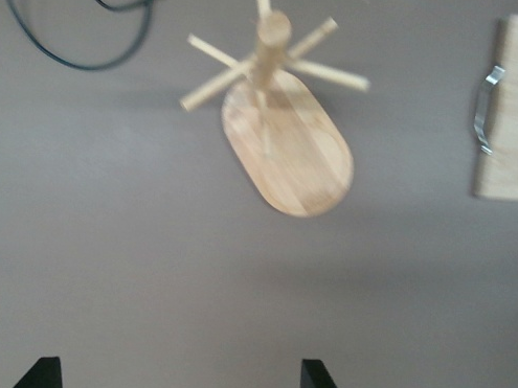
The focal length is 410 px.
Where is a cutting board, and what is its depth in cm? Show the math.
Pixel: (507, 172)
Edge pixels: (506, 20), (506, 199)
Size in the image = 199 − 20 = 179 px
Real size ≈ 23.8 cm
Depth = focal length × real size / size in the image = 410 × 23.8 / 179 = 54.5 cm
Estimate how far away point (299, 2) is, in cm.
55.8
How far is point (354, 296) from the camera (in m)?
0.61
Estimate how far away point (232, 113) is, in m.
0.57
